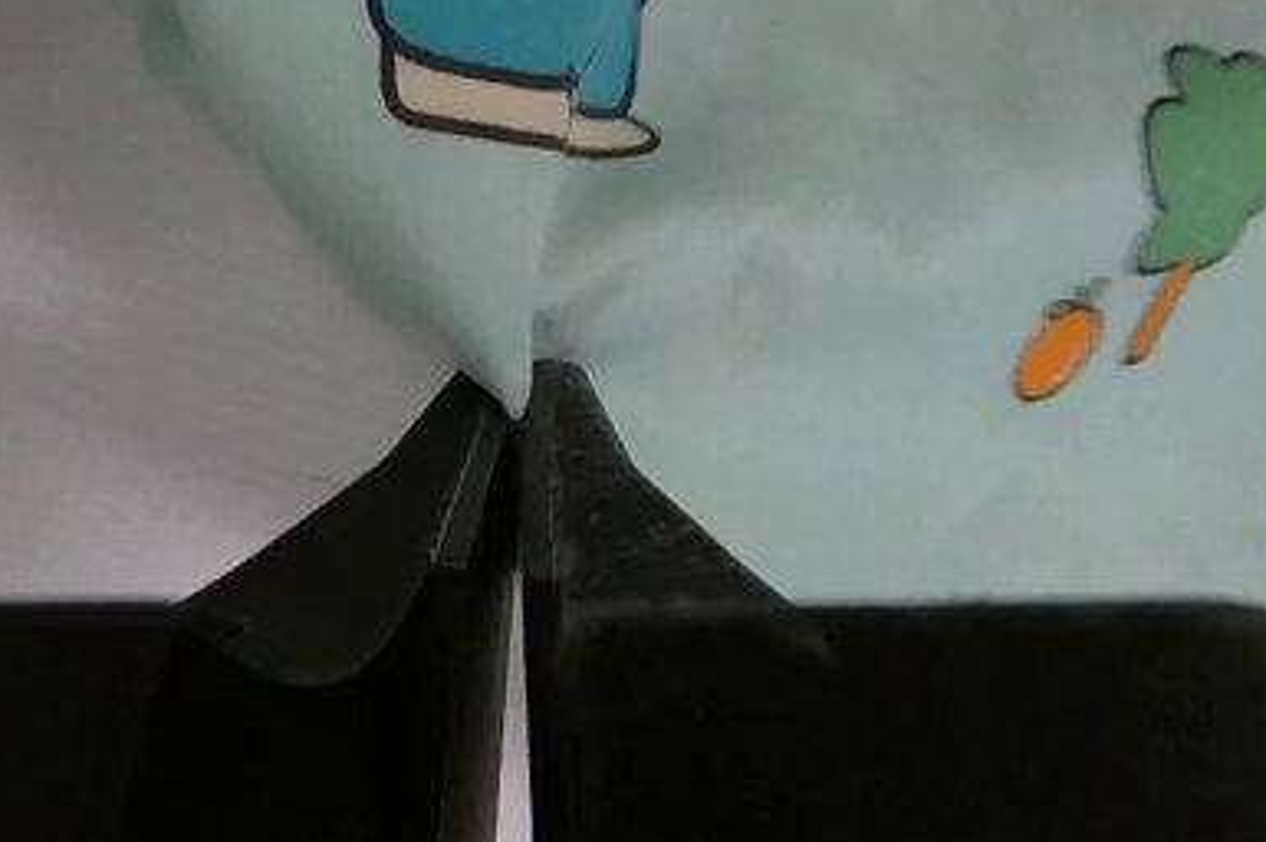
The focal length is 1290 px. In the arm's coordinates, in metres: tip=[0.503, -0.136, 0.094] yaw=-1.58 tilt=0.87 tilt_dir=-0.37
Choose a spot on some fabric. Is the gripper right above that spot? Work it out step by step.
Fabric: at (1080, 208)
Going straight down, the gripper lands at: (367, 308)
Gap right in the picture ≈ 0.139 m
Gap up in the picture ≈ 0.014 m
Picture right, in the arm's axes = (cos(yaw), sin(yaw)) = (cos(-1.58), sin(-1.58)) = (-0.009, -1.000)
Picture up, in the arm's axes = (-sin(yaw), cos(yaw)) = (1.000, -0.009)
Move = gap right × picture right + gap up × picture up = 0.139 × (-0.009, -1.000) + 0.014 × (1.000, -0.009) = (0.013, -0.139) m
New position = tip + move = (0.503, -0.136) + (0.013, -0.139) = (0.516, -0.275) m
Length of the move = √(0.013² + (-0.139)²) = 0.140 m
Lined up (within 0.02 m)? 0.140 ≥ 0.02, so no
